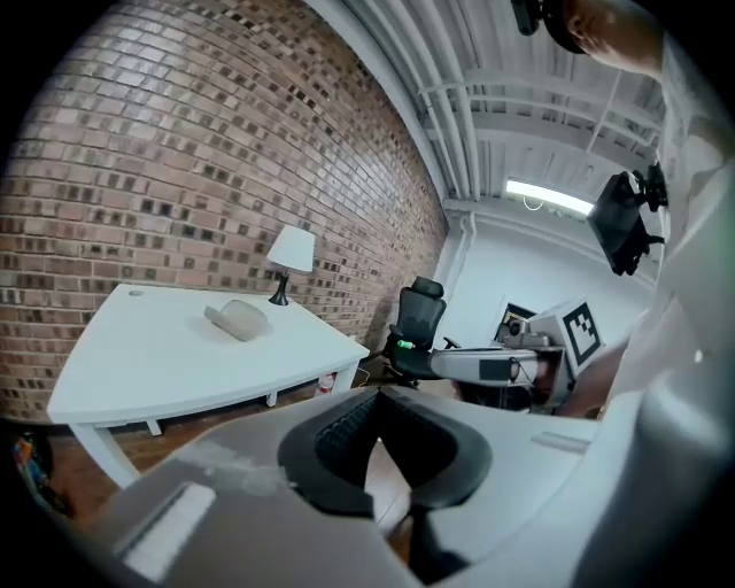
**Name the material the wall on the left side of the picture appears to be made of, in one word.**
Brick

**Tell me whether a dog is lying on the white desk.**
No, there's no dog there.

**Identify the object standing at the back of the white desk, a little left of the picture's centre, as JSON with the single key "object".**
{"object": "table lamp"}

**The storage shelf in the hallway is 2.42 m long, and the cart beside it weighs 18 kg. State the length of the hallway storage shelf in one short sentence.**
The hallway storage shelf is 2.42 m long.

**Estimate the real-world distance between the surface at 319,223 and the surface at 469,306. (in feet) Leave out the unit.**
9

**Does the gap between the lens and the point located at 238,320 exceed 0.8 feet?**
Yes.

